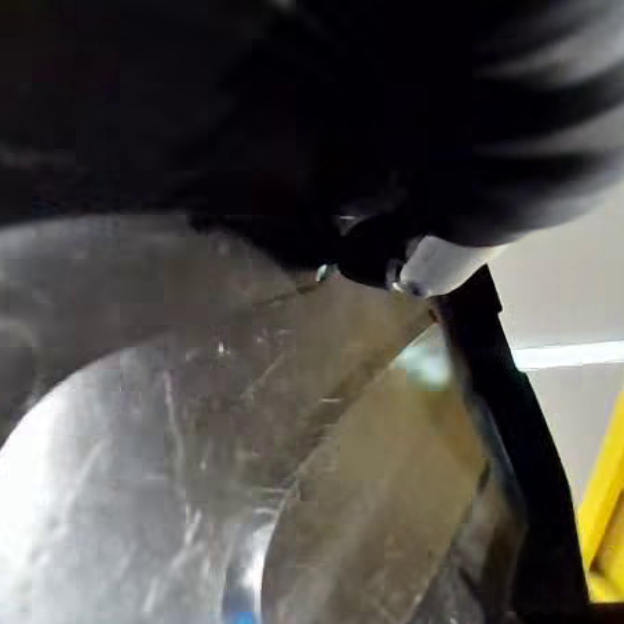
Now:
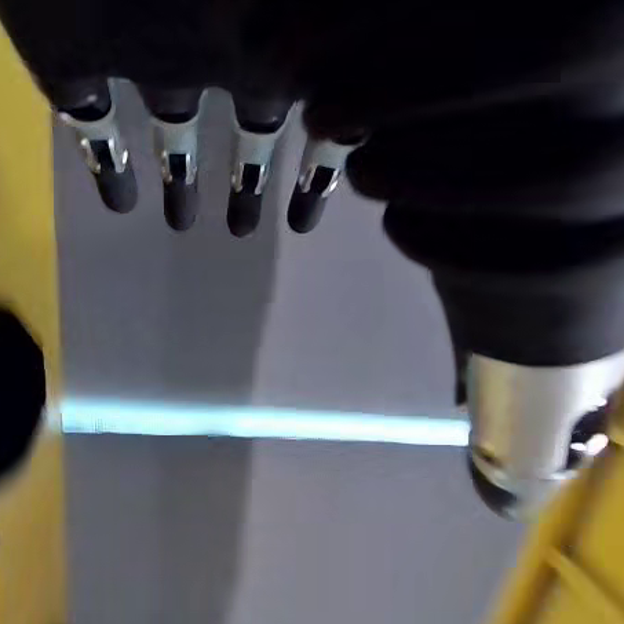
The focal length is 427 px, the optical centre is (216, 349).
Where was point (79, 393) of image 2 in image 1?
hidden
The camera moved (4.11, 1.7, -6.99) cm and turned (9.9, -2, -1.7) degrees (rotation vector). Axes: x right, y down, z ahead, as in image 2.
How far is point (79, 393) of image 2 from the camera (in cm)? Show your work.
Match in image 1: hidden, so can't triangulate
Depth ≈ 76.6 cm
